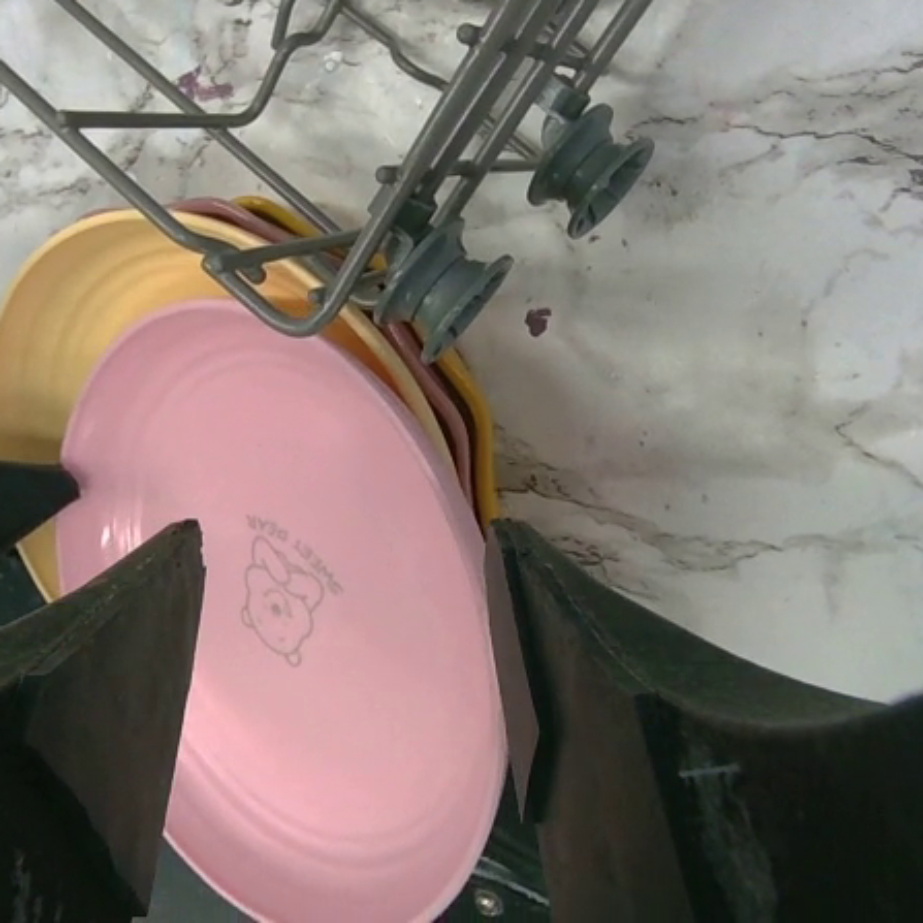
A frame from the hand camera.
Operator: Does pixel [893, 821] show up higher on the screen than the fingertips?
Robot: No
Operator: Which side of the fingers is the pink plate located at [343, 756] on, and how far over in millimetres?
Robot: Left by 5 mm
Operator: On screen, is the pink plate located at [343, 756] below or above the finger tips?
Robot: Below
